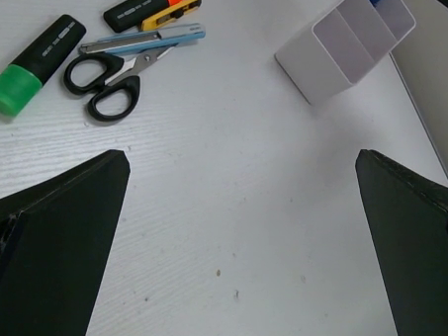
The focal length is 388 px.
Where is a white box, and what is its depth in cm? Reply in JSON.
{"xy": [332, 66], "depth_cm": 48.9}
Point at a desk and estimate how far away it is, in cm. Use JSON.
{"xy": [234, 219], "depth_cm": 37.8}
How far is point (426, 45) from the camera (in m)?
0.805
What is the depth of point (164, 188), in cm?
34.3
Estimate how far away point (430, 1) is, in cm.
78.9
